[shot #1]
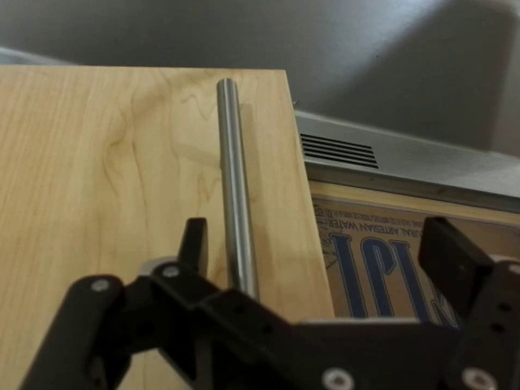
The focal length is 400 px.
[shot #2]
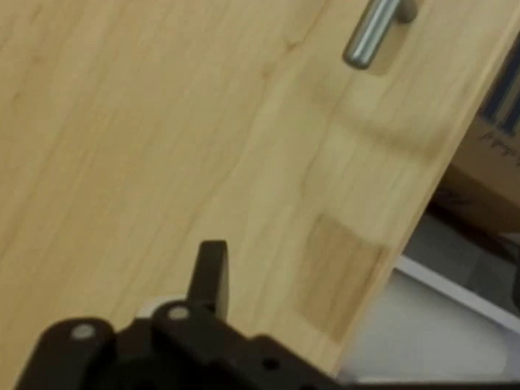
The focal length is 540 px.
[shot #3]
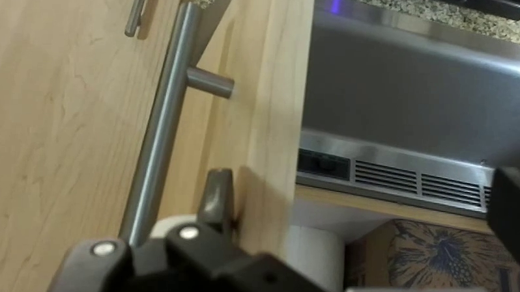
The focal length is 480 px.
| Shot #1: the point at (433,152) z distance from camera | 462 millimetres |
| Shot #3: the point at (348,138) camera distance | 595 millimetres |
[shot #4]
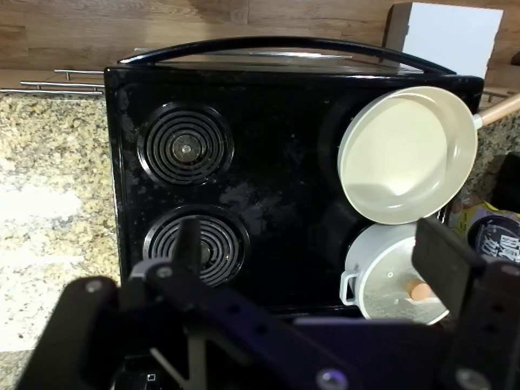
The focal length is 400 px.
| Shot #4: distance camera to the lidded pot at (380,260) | 825 millimetres |
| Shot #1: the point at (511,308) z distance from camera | 95 millimetres |
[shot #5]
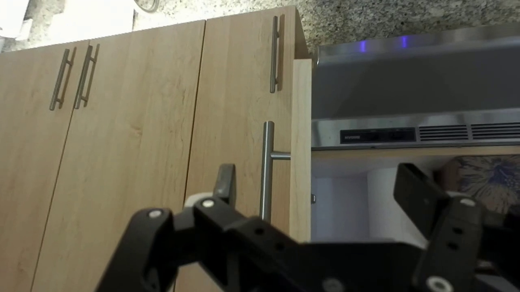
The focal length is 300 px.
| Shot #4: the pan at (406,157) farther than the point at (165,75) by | 171 millimetres |
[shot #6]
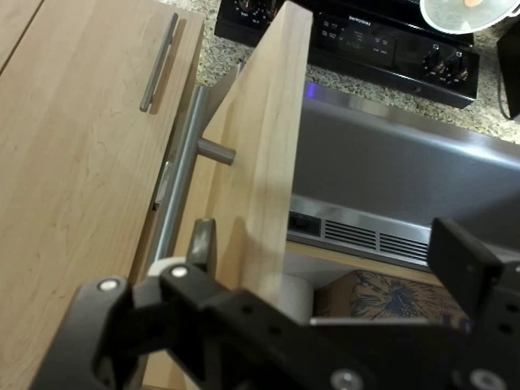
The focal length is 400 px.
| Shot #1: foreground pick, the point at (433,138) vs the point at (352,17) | the point at (352,17) |
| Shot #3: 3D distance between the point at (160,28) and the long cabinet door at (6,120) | 208 millimetres |
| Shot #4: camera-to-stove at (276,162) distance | 816 millimetres |
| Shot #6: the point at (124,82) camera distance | 599 millimetres |
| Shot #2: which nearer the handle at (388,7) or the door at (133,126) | the handle |
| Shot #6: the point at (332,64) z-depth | 1104 millimetres |
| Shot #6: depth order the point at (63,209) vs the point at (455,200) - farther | the point at (455,200) |
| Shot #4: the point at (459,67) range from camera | 1678 millimetres |
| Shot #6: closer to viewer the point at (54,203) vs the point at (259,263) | the point at (259,263) |
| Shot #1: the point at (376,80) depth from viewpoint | 412 millimetres |
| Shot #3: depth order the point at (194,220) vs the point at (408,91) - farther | the point at (408,91) |
